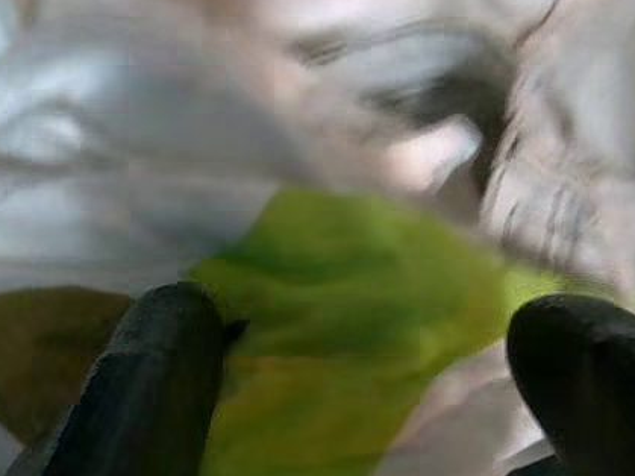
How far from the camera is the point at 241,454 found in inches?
3.77

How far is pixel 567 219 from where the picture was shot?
7.46 inches

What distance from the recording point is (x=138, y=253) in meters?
0.105

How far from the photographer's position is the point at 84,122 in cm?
11.2

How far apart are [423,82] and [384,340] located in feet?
0.471

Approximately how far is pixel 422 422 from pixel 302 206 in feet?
0.141

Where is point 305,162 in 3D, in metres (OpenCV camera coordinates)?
(-0.003, -0.015, 0.122)

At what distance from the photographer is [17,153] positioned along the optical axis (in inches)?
4.28

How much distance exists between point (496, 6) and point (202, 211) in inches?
6.10

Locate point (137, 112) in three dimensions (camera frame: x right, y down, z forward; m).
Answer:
(-0.033, -0.023, 0.114)

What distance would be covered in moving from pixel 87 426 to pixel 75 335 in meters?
0.035

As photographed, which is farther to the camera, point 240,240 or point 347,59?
point 347,59

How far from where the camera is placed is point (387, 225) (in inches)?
4.46

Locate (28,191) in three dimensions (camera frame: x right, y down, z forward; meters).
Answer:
(-0.049, -0.008, 0.104)

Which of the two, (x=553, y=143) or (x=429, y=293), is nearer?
(x=429, y=293)

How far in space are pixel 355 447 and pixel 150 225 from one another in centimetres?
5.1

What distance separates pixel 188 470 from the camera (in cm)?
7.8

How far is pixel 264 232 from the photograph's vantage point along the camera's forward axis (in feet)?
0.356

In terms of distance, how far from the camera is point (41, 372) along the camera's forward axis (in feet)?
0.294

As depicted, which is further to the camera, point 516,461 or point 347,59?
point 347,59

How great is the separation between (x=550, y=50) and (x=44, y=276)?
187 millimetres
